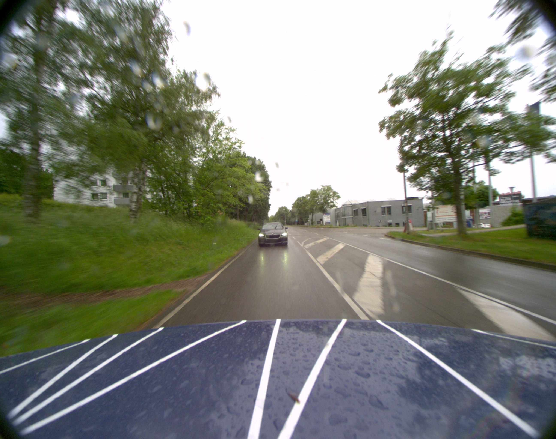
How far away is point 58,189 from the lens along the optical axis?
6.54 metres

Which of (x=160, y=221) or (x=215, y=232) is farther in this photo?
(x=215, y=232)

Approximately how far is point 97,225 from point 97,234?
348 millimetres

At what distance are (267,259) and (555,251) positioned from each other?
9.63 meters

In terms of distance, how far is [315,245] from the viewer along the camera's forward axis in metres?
11.6

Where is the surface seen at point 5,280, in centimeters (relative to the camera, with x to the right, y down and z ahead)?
(-584, 125, 416)

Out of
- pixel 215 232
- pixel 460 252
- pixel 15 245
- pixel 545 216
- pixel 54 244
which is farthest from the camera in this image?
pixel 215 232

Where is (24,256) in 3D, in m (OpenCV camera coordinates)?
(-6.01, 0.83, 4.61)

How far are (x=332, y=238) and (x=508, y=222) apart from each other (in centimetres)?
1369

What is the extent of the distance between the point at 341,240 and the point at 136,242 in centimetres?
1212

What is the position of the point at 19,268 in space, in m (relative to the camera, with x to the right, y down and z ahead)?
(-5.84, 1.05, 4.39)

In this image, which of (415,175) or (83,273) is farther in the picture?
(415,175)

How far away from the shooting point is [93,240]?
269 inches

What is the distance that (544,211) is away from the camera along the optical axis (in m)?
9.65

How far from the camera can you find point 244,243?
14058mm

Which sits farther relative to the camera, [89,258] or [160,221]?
[160,221]

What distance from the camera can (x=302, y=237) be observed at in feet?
57.1

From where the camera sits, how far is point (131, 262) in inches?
266

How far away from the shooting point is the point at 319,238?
16.1 metres

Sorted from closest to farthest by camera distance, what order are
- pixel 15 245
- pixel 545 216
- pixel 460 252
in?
1. pixel 15 245
2. pixel 460 252
3. pixel 545 216

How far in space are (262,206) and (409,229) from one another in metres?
34.9

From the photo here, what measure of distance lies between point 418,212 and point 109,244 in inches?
2003

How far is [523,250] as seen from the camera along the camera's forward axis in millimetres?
6784
